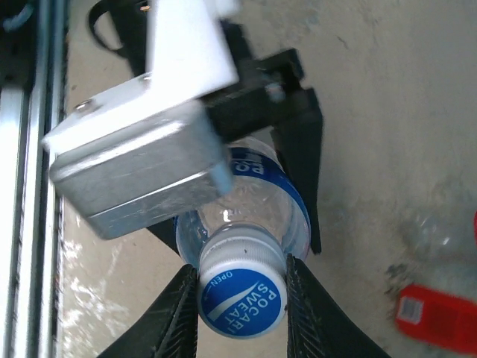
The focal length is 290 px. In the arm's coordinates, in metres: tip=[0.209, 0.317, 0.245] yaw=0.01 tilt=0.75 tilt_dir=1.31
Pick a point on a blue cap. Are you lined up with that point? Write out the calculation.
Blue cap: at (243, 289)
Where the gripper would land if lowered straight down: (192, 255)
Offset right in the image ~ -0.003 m
Offset up in the image ~ -0.002 m
Image right, in the arm's axes = (cos(yaw), sin(yaw)) = (cos(0.01), sin(0.01)) = (1.000, 0.010)
Image up, in the arm's axes = (-sin(yaw), cos(yaw)) = (-0.010, 1.000)
Move = offset right * image right + offset up * image up = -0.003 * (1.000, 0.010) + (-0.002) * (-0.010, 1.000) = (-0.003, -0.002) m
New position = tip + move = (0.209, 0.317) + (-0.003, -0.002) = (0.206, 0.315) m
Distance to move = sqrt((-0.003)**2 + (-0.002)**2) = 0.004 m
Lined up (within 0.02 m)? 0.004 < 0.02, so yes
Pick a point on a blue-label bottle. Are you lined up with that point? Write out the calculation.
Blue-label bottle: at (253, 195)
Where the gripper would land if lowered straight down: (192, 255)
Offset right in the image ~ 0.010 m
Offset up in the image ~ 0.031 m
Image right, in the arm's axes = (cos(yaw), sin(yaw)) = (cos(0.01), sin(0.01)) = (1.000, 0.010)
Image up, in the arm's axes = (-sin(yaw), cos(yaw)) = (-0.010, 1.000)
Move = offset right * image right + offset up * image up = 0.010 * (1.000, 0.010) + 0.031 * (-0.010, 1.000) = (0.010, 0.031) m
New position = tip + move = (0.209, 0.317) + (0.010, 0.031) = (0.219, 0.348) m
Distance to move = sqrt(0.010**2 + 0.031**2) = 0.033 m
Lined up (within 0.02 m)? 0.033 >= 0.02, so no
